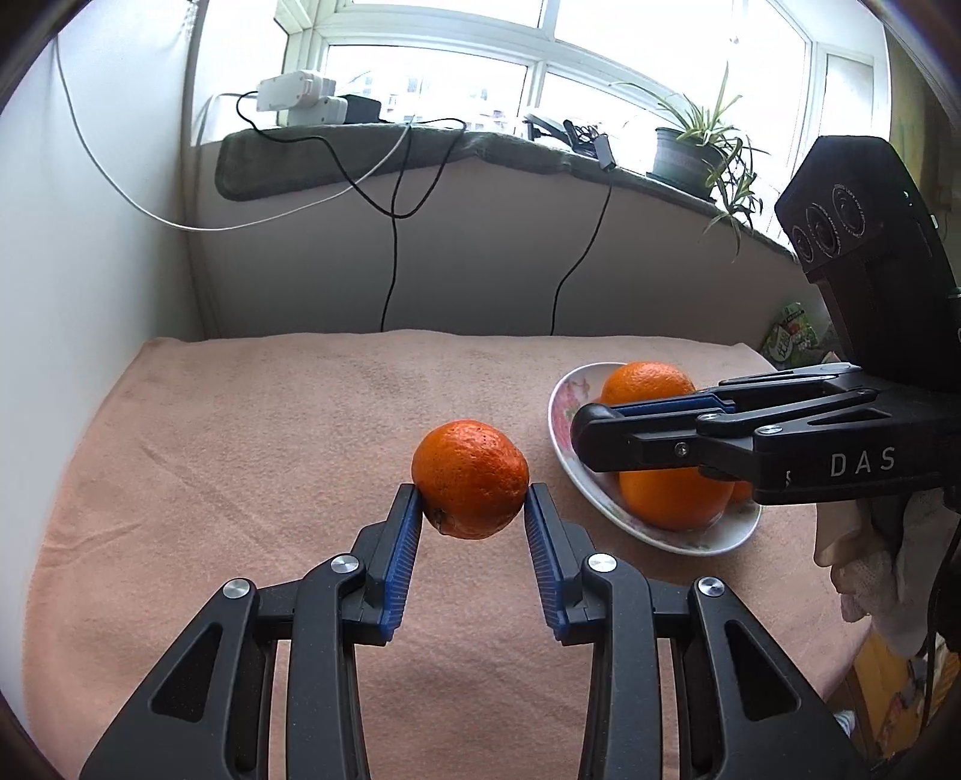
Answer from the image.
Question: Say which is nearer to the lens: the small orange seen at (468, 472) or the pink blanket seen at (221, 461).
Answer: small orange

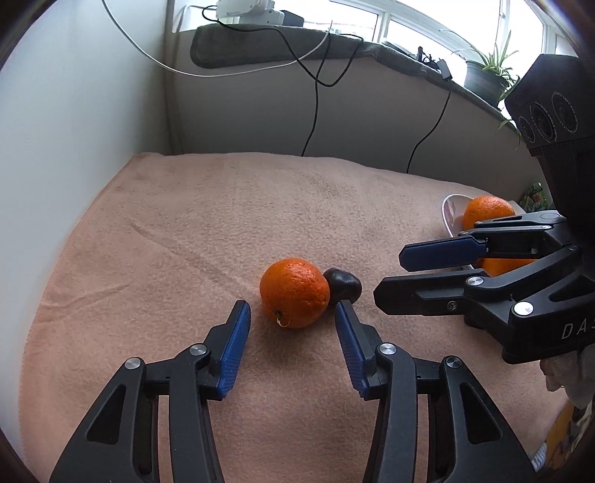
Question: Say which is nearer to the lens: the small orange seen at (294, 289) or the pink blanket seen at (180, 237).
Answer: small orange

